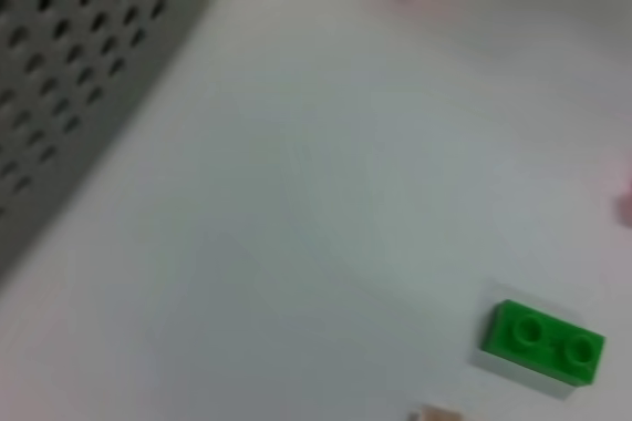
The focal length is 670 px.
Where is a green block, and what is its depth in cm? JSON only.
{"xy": [527, 337], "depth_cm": 20.2}
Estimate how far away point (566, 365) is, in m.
0.200
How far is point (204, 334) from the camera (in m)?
0.209
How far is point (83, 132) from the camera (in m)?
0.189
